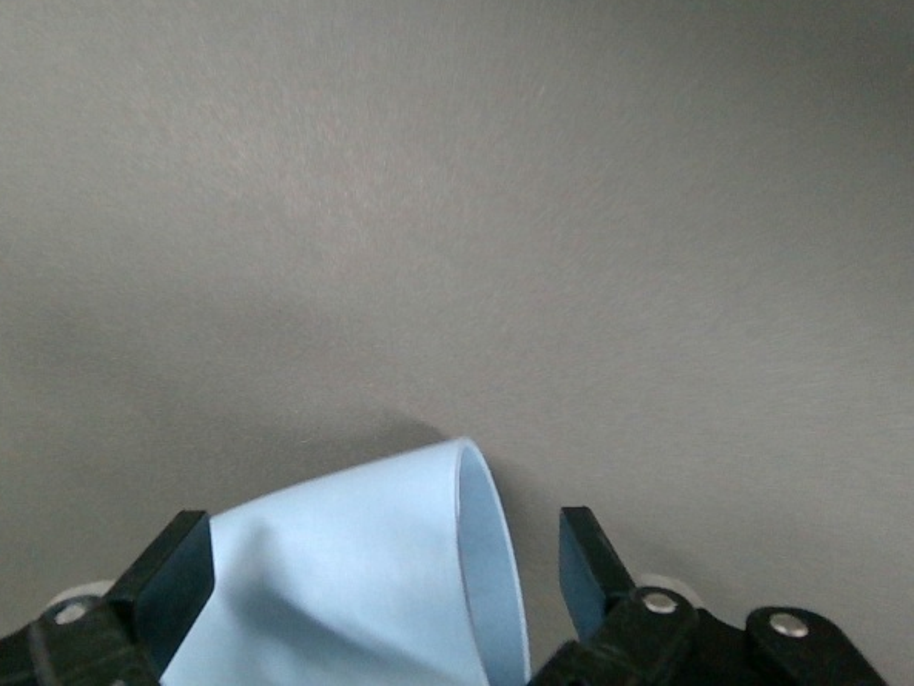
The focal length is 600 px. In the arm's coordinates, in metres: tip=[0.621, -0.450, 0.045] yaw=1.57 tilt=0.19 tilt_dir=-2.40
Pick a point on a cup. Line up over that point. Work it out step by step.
Cup: at (344, 585)
Spot straight below the gripper: (388, 548)
Error right in the image ≈ -0.007 m
Error up in the image ≈ -0.001 m
Image right, in the arm's axes = (cos(yaw), sin(yaw)) = (cos(1.57), sin(1.57)) = (0.001, 1.000)
Image up, in the arm's axes = (-sin(yaw), cos(yaw)) = (-1.000, 0.001)
Move = error right × image right + error up × image up = -0.007 × (0.001, 1.000) + (-0.001) × (-1.000, 0.001) = (0.001, -0.007) m
Target = tip + move = (0.621, -0.450) + (0.001, -0.007) = (0.622, -0.457) m
Length of the move = √(0.001² + (-0.007)²) = 0.007 m
Lined up before moving (within 0.02 m)? 0.007 < 0.02, so yes
